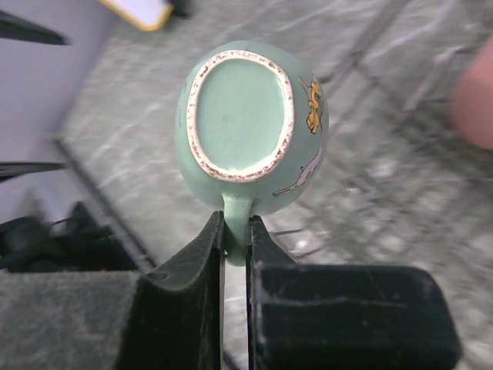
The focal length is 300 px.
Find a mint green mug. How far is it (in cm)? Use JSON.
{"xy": [249, 122], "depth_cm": 11.7}
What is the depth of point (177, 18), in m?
0.48
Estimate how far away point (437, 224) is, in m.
0.29
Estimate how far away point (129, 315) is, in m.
0.03
